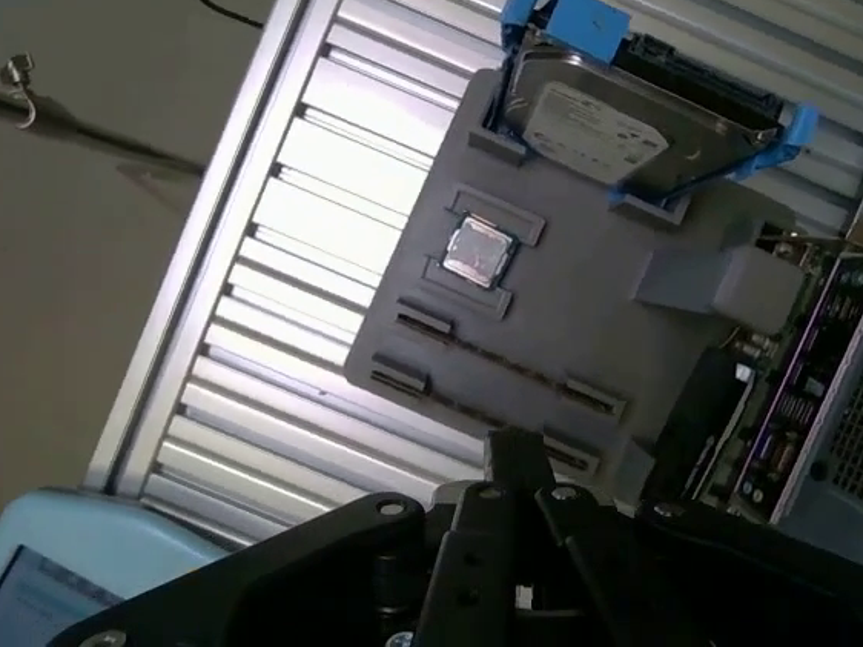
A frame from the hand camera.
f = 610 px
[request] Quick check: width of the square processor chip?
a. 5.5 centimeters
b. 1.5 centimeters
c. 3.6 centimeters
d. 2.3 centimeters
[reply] c. 3.6 centimeters
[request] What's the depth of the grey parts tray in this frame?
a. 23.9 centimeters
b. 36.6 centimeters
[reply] b. 36.6 centimeters
